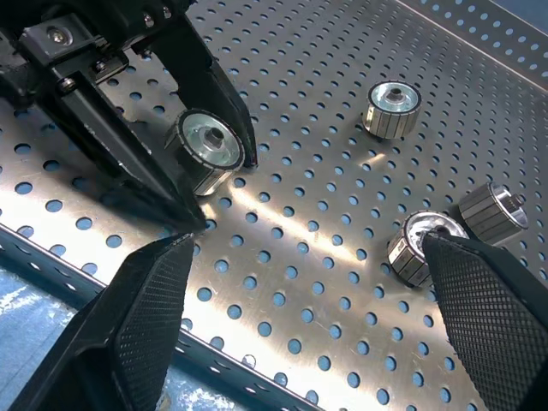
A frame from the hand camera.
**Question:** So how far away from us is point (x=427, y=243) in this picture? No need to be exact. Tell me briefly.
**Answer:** 10 centimetres, roughly.

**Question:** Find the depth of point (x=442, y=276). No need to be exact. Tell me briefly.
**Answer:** Around 9 centimetres.

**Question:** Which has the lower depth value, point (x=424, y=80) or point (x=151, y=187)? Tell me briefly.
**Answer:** Going with point (x=151, y=187).

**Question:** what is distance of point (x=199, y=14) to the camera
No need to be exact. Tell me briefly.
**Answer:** Its depth is about 27 centimetres.

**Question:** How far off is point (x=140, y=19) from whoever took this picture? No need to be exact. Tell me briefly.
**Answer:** 13 centimetres or so.

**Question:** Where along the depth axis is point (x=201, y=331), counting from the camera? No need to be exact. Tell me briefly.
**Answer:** Roughly 15 centimetres.

